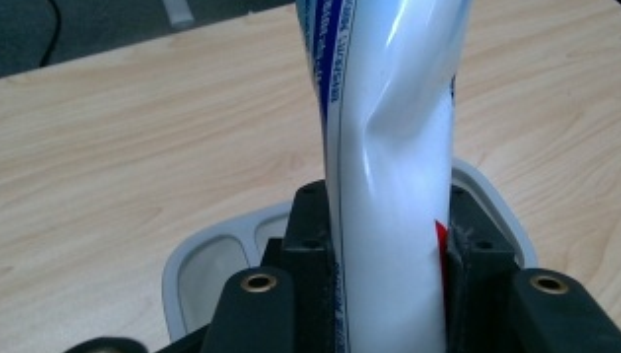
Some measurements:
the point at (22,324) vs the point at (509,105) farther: point at (509,105)
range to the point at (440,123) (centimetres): 8.0
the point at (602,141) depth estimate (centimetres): 35.5
